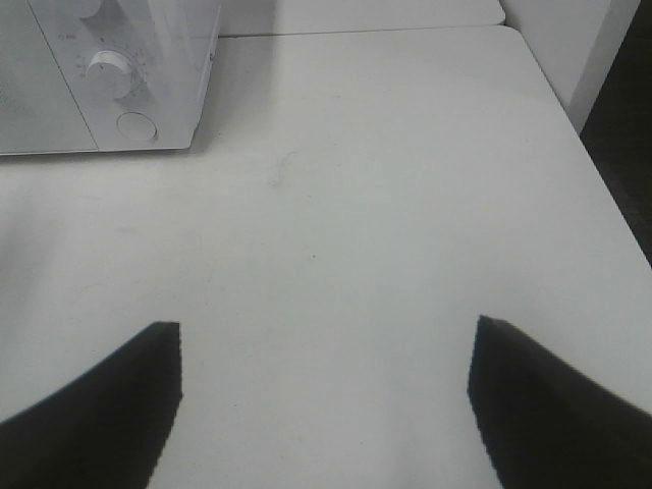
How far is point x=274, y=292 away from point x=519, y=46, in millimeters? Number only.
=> 471
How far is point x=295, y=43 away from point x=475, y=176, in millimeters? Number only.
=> 320
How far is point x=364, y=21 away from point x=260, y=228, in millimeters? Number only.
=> 388
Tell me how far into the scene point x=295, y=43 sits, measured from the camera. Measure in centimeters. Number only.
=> 67.6
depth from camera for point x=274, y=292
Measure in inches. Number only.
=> 16.5
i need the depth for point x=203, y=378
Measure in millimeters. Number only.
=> 375
